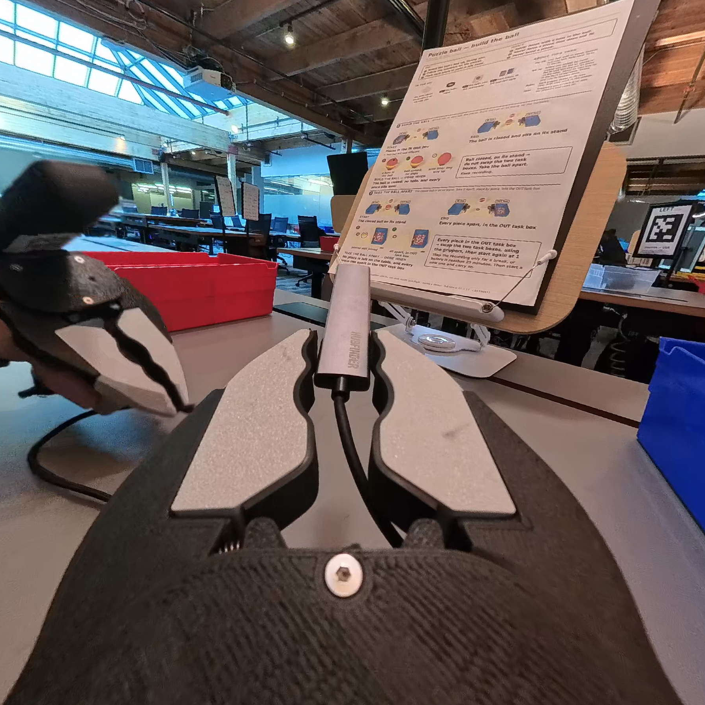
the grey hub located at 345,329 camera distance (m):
0.143
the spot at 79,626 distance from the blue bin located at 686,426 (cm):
36.2
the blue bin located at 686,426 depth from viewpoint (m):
0.253
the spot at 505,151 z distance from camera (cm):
41.8
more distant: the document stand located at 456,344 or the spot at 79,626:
document stand located at 456,344
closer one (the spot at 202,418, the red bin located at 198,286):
spot at 202,418
